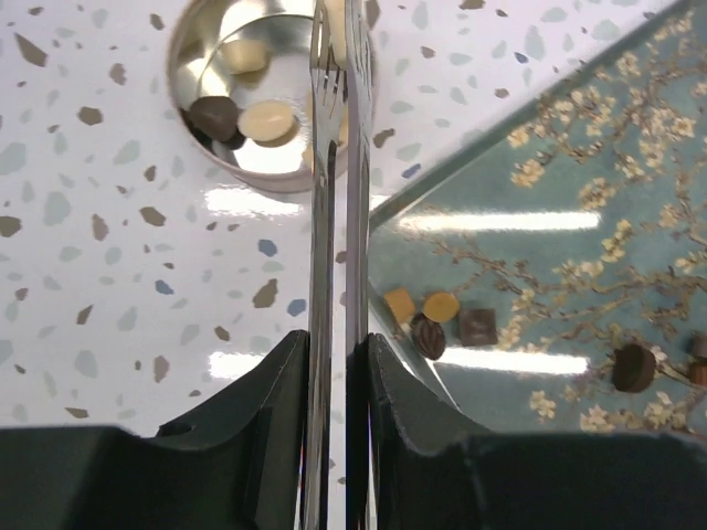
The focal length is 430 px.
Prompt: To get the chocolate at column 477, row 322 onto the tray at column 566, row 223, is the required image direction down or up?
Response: Up.

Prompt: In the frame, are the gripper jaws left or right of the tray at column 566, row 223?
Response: Left.

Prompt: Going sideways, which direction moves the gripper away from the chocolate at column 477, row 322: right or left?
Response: Left.

